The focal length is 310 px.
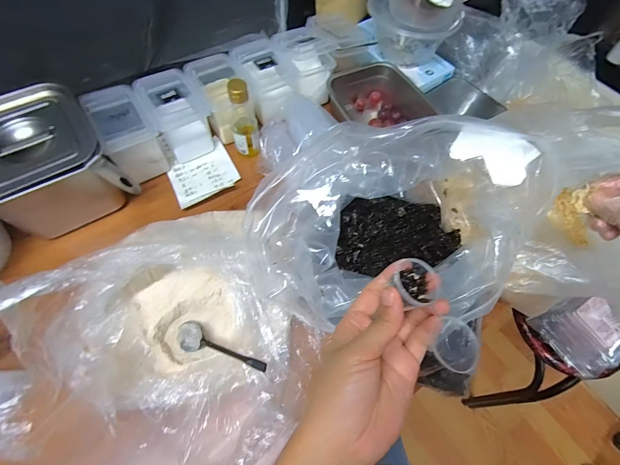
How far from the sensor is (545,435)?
3.583 ft

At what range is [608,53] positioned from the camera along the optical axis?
682 millimetres

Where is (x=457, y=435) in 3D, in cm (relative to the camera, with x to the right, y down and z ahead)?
(51.4, 70.7, 108.7)

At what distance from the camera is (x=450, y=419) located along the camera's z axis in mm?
1103

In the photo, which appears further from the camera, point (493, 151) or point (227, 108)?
point (227, 108)

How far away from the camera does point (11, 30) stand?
56.4 cm

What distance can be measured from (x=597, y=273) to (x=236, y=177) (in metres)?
0.55

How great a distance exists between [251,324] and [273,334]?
2.9 cm

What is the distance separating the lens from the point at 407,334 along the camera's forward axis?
0.874 feet

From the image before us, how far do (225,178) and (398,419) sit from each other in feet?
1.39

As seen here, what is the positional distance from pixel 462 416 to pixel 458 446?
3.69 inches

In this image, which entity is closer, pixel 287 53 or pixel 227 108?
pixel 227 108

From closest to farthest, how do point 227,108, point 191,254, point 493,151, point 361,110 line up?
point 493,151, point 191,254, point 227,108, point 361,110

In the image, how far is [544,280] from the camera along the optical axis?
0.38 m

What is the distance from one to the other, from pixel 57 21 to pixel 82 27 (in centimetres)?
4.0

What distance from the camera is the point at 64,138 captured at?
41.6 centimetres

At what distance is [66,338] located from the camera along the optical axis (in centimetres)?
31.9

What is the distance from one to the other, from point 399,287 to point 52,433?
30.3cm

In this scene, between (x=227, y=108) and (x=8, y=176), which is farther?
(x=227, y=108)

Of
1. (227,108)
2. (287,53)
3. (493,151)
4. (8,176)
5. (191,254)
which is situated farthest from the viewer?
(287,53)

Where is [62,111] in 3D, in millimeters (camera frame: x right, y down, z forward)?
(-342, -167, 431)

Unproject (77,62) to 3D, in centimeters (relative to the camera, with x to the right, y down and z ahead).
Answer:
(-47.0, -34.5, 63.2)

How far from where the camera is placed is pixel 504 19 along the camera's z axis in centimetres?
69.1
